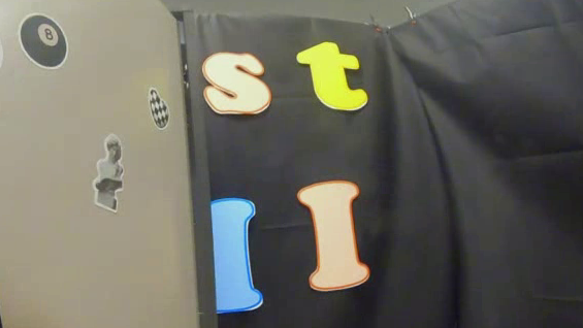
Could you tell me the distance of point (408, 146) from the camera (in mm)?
959

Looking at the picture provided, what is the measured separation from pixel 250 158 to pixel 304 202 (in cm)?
19.5

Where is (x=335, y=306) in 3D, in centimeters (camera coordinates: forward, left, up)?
(81.8, -13.7, -41.6)

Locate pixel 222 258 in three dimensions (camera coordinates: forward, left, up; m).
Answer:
(0.787, 0.166, -0.265)

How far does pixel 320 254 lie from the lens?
33.57 inches

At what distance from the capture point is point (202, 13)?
1044 millimetres

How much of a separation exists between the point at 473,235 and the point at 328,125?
51.4 cm

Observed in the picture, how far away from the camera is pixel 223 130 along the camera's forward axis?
35.53 inches

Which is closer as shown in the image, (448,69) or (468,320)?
(468,320)

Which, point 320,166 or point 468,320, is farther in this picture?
point 320,166

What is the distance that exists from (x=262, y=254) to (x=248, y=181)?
0.219 meters

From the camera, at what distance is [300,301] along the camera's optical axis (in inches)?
31.80

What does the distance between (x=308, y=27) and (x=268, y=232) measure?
2.629ft

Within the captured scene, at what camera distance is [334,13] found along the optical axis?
3.819ft

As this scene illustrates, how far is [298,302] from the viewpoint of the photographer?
80.6cm

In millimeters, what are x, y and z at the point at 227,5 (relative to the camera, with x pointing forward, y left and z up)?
(1104, 173, 674)

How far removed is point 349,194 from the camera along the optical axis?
36.03 inches

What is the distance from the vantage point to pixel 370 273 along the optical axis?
856mm

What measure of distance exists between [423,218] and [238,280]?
532 mm

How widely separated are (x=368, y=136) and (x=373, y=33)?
0.490 m
